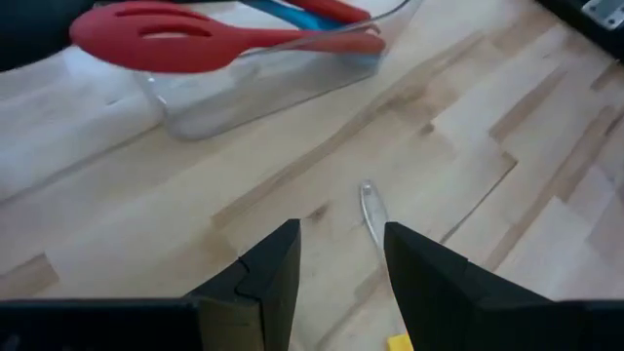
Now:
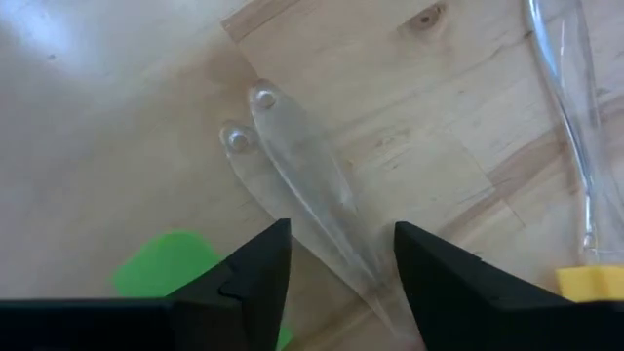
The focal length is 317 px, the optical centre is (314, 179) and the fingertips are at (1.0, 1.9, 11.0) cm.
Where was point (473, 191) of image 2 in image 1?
[347, 299]
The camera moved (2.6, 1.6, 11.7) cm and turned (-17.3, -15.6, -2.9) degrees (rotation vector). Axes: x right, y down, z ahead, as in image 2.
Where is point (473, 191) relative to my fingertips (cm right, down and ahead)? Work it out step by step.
Match in image 1: (347, 299)
Lens distortion: small
Corrected for the turn = (347, 299) rotated by (17.3, 15.6, 2.9) degrees = (430, 205)
Shift in x = 430 - 473 = -43 px
Pixels from centre = 430 - 314 = 116 px
Depth = (focal length * move right - pixels from centre * move ahead) / shift = (317 * 2.6 - 116 * 11.7) / (-43) = (824.2 - 1357.2) / (-43) = -533 / (-43) = 12.4 cm
Right of the camera = (x - centre x) * depth / focal length = (473 - 314) * 12.4 / 317 = 6.2 cm
Down from the camera = (y - centre y) * depth / focal length = (191 - 179) * 12.4 / 317 = 0.5 cm
Offset = (right, down, depth) - fingertips = (6.2, 0.5, 12.4) - (1.0, 1.9, 11.0) = (5.2, -1.4, 1.4) cm
Between the fingers? no
